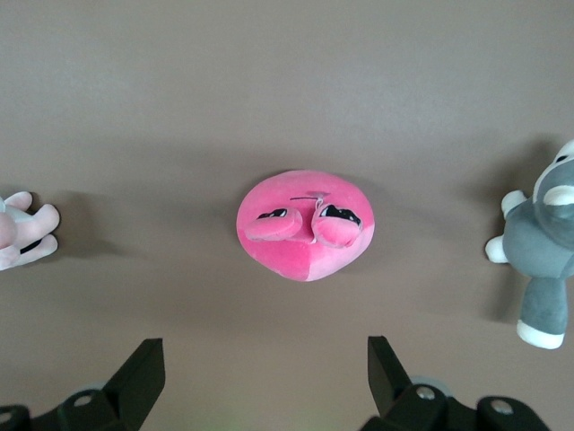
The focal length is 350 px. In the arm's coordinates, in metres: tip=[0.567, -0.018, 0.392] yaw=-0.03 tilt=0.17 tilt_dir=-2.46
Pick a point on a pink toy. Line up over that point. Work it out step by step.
Pink toy: pixel (306, 222)
Spot straight below the gripper: (303, 225)
Offset right in the picture: about 0.002 m
Offset up in the picture: about -0.001 m
Picture right, in the arm's axes = (cos(yaw), sin(yaw)) = (cos(-0.03), sin(-0.03)) = (1.000, -0.030)
Picture up, in the arm's axes = (-sin(yaw), cos(yaw)) = (0.030, 1.000)
Move = offset right * picture right + offset up * picture up = 0.002 * (1.000, -0.030) + (-0.001) * (0.030, 1.000) = (0.002, -0.001) m
New position = tip + move = (0.567, -0.018) + (0.002, -0.001) = (0.569, -0.019) m
Length of the move = sqrt(0.002^2 + (-0.001)^2) = 0.002 m
Already lined up (within 0.02 m)? 0.002 < 0.02, so yes
